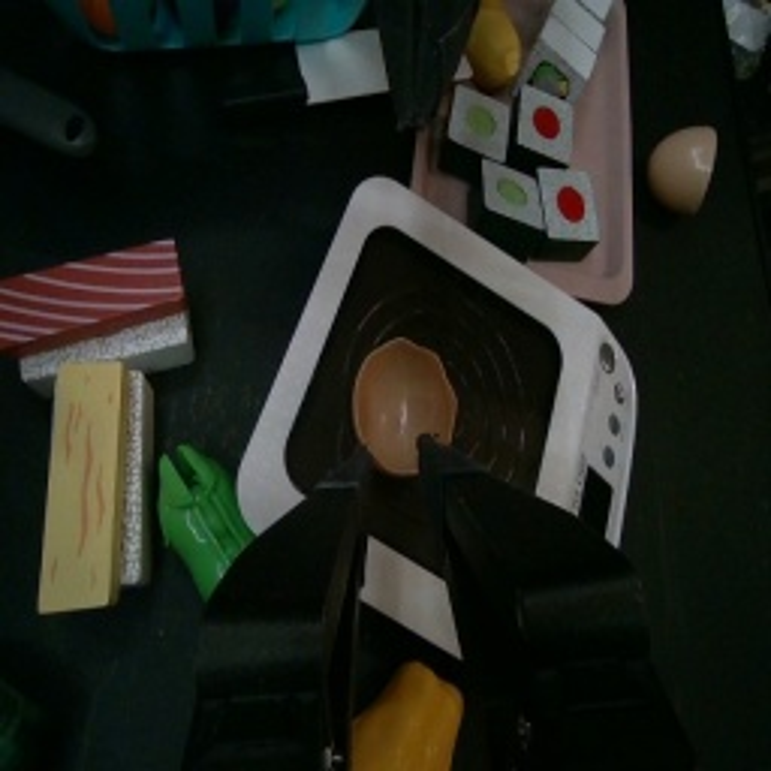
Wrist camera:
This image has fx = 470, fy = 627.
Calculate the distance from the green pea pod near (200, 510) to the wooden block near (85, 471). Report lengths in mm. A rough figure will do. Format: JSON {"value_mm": 44}
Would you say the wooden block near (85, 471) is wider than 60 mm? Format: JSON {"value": false}
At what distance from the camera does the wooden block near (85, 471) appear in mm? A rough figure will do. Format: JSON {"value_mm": 181}
